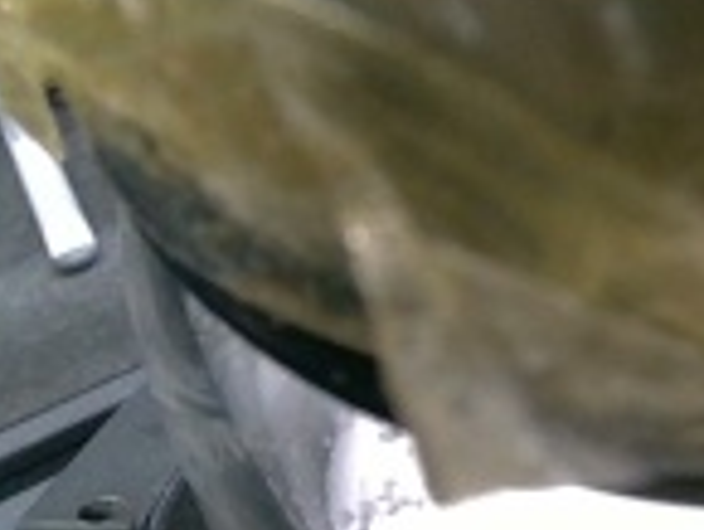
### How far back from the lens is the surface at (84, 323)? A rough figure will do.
5 feet.

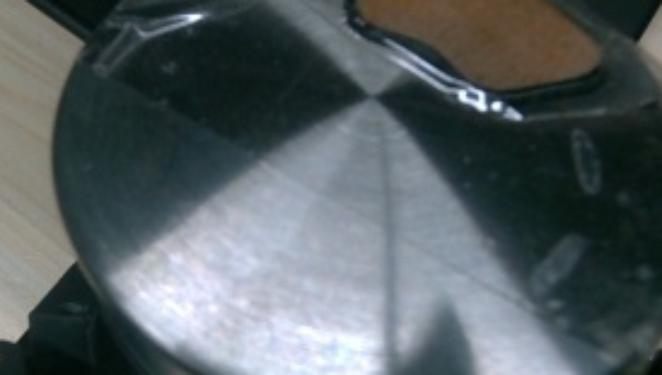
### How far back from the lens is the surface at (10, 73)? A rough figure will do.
1 foot.

